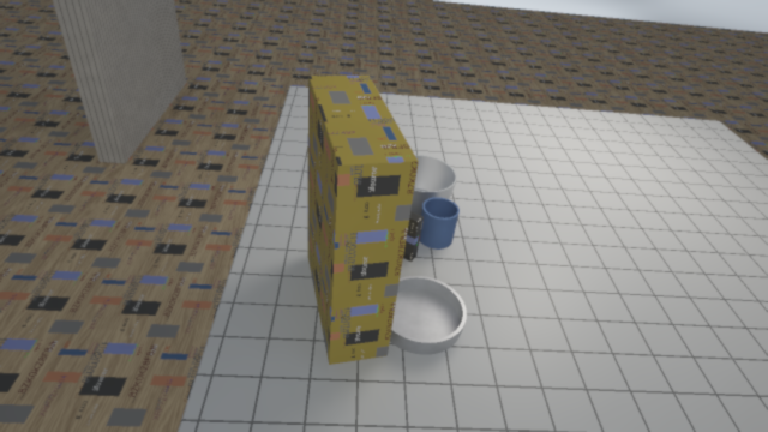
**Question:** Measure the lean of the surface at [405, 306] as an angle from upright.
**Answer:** 90 deg.

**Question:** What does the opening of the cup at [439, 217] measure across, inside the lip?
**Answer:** 4.7 centimeters.

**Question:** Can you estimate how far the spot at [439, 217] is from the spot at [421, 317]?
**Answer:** 14.7 centimeters.

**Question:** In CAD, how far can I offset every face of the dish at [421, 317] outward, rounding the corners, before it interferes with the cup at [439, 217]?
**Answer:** 8.4 centimeters.

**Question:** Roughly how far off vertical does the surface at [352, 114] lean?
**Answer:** 90 deg.

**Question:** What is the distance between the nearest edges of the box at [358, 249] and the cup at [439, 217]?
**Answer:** 9.8 centimeters.

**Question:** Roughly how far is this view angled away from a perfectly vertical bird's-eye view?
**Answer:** 53 deg.

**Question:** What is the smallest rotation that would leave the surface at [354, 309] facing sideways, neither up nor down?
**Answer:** 0 deg.

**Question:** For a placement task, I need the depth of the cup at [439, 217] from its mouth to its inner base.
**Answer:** 5.2 centimeters.

